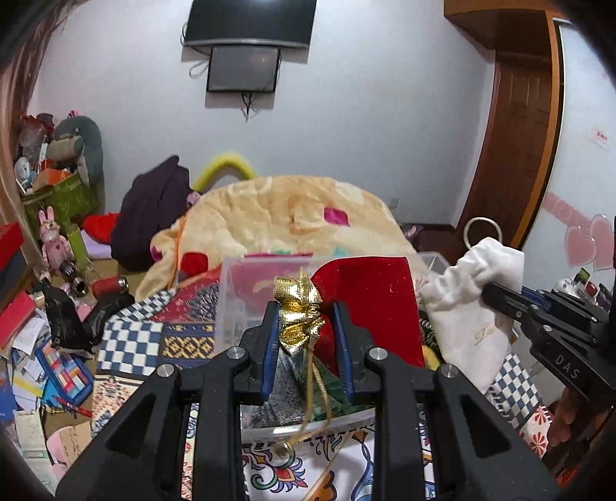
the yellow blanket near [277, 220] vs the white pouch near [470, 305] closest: the white pouch
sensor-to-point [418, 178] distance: 176.8 cm
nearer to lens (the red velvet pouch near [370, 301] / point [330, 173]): the red velvet pouch near [370, 301]
